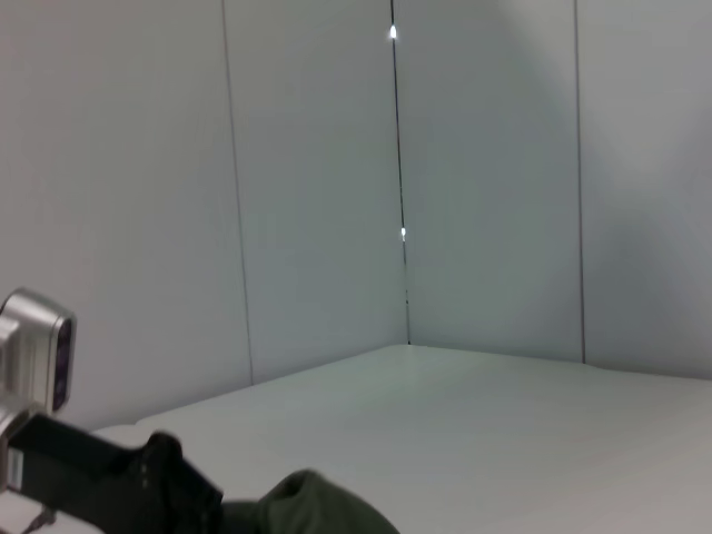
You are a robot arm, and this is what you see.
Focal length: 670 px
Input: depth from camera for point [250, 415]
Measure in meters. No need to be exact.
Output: 0.95 meters
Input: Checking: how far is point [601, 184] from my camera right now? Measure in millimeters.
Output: 1045 millimeters
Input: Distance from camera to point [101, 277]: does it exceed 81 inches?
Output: no
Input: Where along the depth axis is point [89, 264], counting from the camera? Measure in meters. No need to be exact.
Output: 0.95 meters
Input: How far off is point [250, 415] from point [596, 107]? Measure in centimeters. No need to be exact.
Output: 69 centimeters
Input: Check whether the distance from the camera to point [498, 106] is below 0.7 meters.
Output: no
